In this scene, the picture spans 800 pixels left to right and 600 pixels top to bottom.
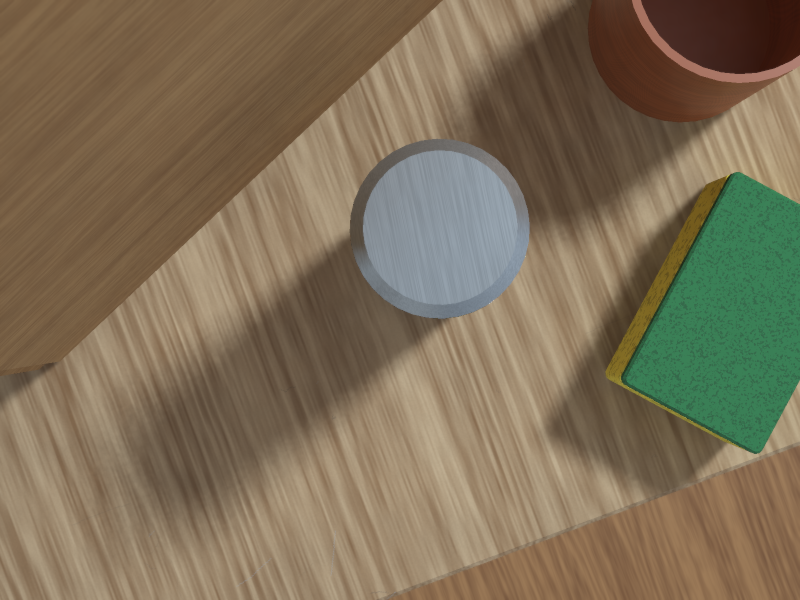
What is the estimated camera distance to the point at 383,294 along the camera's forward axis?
0.32 meters

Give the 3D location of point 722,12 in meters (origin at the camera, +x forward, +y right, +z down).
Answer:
(0.452, 0.132, -0.118)

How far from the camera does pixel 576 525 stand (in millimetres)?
455

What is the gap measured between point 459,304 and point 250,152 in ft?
0.42

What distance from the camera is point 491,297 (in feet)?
1.06

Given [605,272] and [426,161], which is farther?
[605,272]

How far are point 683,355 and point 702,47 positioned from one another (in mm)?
130

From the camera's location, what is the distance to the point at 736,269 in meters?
0.42

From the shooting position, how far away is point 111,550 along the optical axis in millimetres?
454

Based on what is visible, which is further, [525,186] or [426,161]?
[525,186]

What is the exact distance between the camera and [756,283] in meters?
0.42

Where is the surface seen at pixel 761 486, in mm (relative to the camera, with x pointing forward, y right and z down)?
(1154, 377, 195)

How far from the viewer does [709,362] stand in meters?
0.42

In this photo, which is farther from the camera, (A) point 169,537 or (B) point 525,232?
(A) point 169,537

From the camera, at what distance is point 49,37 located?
203mm

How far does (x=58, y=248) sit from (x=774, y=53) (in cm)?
28.6

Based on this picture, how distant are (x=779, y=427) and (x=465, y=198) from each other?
0.21 metres
